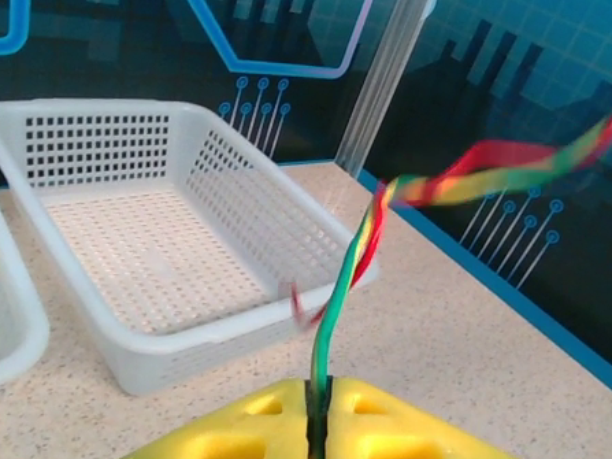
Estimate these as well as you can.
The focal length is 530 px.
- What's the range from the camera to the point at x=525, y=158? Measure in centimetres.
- 73.6 cm
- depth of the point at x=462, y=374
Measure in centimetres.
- 56.8 cm
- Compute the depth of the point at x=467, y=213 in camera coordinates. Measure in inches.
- 32.0 in
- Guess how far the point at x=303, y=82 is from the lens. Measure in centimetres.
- 80.0 cm
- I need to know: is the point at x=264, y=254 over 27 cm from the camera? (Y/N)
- Y
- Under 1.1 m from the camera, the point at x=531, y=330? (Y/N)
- Y
